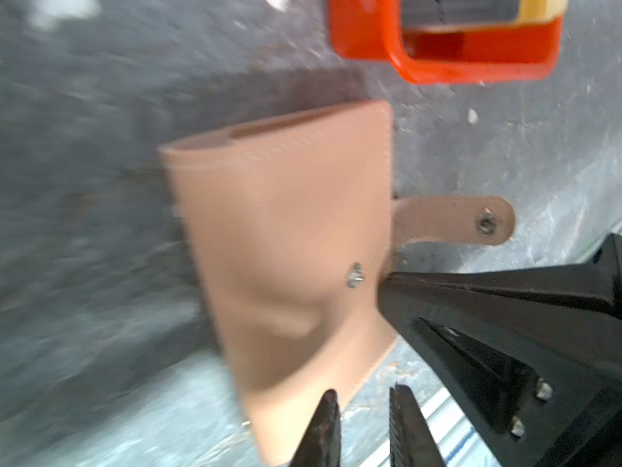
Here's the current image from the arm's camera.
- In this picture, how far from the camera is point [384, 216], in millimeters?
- Looks like 124 mm.
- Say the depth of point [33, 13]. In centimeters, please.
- Around 8 cm.
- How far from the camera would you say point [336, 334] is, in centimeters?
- Approximately 12 cm.
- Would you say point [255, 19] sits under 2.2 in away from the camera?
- No
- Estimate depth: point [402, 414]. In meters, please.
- Depth: 0.08 m.
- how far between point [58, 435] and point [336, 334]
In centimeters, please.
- ~8 cm
